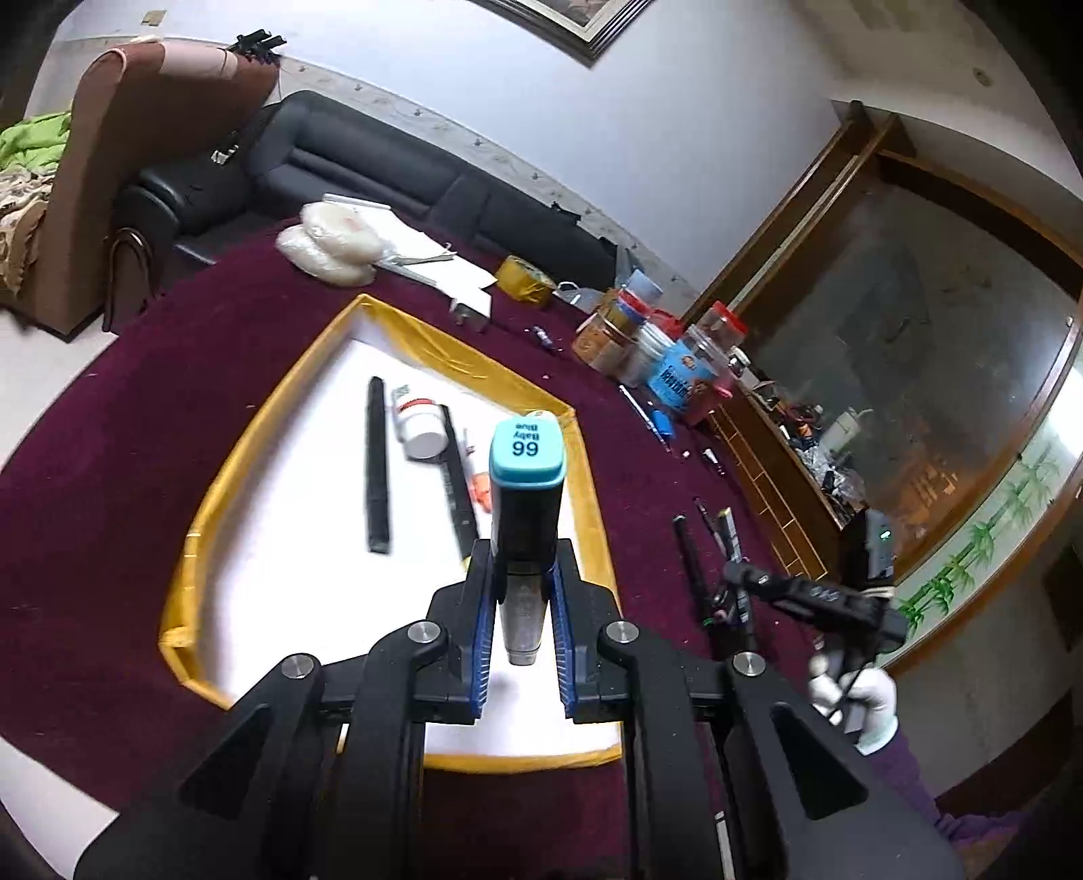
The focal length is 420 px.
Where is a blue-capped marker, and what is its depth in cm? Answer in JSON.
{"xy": [526, 495], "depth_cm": 8.3}
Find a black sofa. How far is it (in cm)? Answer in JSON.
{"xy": [380, 166], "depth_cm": 122.0}
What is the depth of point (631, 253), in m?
1.829
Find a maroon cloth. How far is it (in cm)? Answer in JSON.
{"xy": [204, 353], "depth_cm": 22.0}
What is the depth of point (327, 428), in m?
0.254
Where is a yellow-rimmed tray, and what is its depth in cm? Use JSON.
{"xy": [583, 474], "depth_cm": 33.9}
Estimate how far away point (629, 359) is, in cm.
68.5
